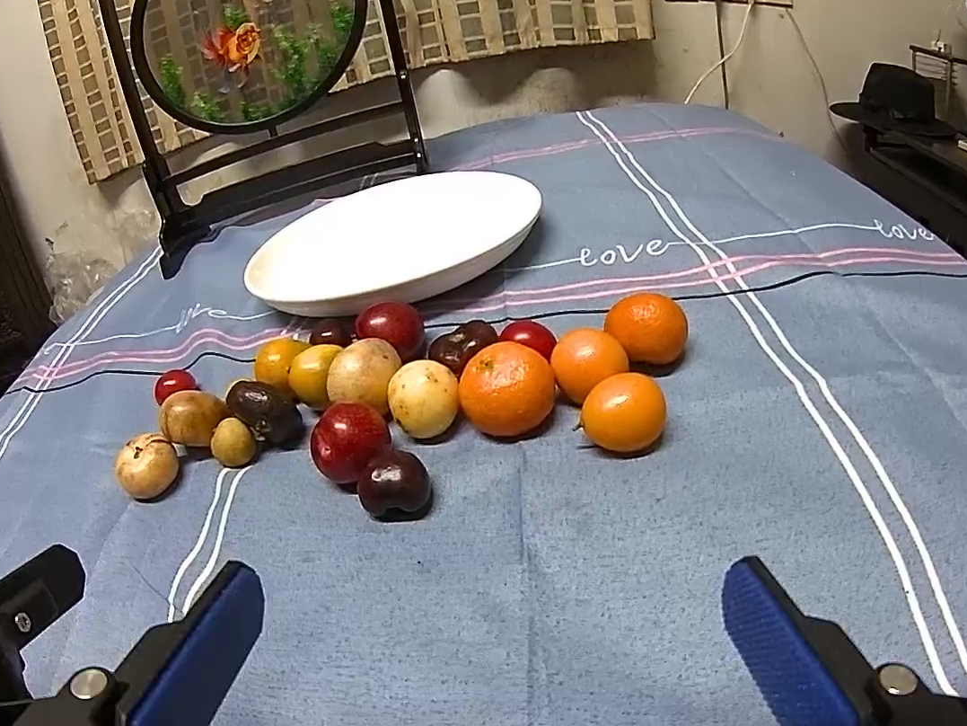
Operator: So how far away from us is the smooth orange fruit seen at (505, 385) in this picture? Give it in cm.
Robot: 25.3
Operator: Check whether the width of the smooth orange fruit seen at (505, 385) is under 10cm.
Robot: Yes
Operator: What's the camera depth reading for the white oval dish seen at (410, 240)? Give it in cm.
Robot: 47.4
